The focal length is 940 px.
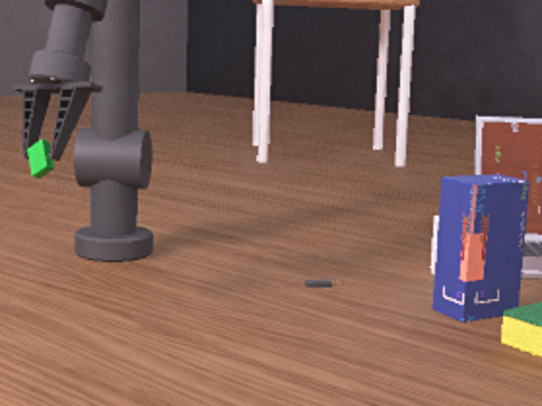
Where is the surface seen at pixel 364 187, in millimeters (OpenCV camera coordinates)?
(218, -36, 2196)

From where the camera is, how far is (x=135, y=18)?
4.575ft

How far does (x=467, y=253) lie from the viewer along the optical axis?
1.143m

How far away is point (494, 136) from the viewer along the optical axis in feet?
5.413

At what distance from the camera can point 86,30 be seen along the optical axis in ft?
3.616

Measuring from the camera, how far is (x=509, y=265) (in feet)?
3.866

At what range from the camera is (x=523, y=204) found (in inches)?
46.13

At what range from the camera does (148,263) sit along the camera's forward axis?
1407 millimetres

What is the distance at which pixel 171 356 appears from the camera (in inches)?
39.59

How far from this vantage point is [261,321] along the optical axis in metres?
1.138
